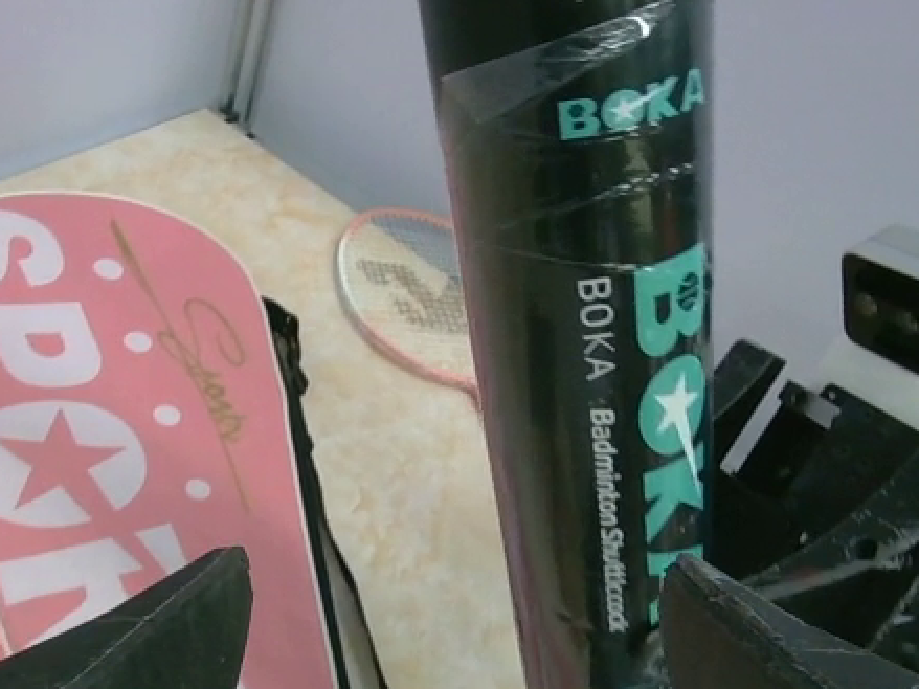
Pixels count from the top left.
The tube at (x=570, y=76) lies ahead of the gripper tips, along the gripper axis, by 9 centimeters.
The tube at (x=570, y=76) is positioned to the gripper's right.
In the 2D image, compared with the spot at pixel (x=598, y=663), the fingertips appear higher.
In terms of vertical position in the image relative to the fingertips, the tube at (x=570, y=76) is further up.
